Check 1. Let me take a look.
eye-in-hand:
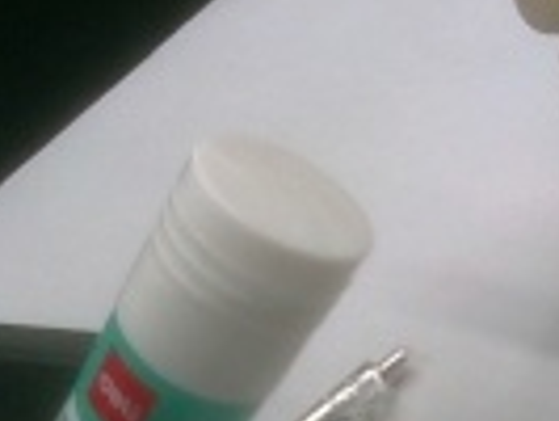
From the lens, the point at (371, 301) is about 29.6 cm away.
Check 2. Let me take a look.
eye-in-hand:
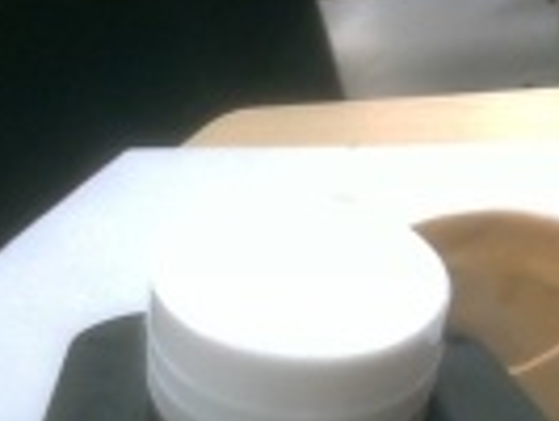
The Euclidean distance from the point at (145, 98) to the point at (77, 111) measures 11.3 cm.
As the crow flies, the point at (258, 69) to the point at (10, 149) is 44.4 cm.
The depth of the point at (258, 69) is 143.5 cm.
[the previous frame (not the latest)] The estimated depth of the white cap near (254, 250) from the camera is 11.5 cm.
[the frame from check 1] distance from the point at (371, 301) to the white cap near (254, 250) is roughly 18.5 cm
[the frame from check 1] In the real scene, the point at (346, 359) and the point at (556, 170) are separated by 9.6 cm, point to point.
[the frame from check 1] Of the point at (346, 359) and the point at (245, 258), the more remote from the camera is the point at (346, 359).
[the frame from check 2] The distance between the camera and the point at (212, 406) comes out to 7.4 cm.
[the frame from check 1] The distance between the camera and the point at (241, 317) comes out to 11.7 cm.
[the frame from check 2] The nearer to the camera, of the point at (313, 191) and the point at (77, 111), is the point at (313, 191).
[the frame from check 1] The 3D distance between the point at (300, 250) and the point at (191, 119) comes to 35.5 cm.
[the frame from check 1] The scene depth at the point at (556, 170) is 31.3 cm.
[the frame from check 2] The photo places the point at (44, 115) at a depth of 117.7 cm.
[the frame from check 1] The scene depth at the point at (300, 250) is 11.6 cm.
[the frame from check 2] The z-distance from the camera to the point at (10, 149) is 114.1 cm.
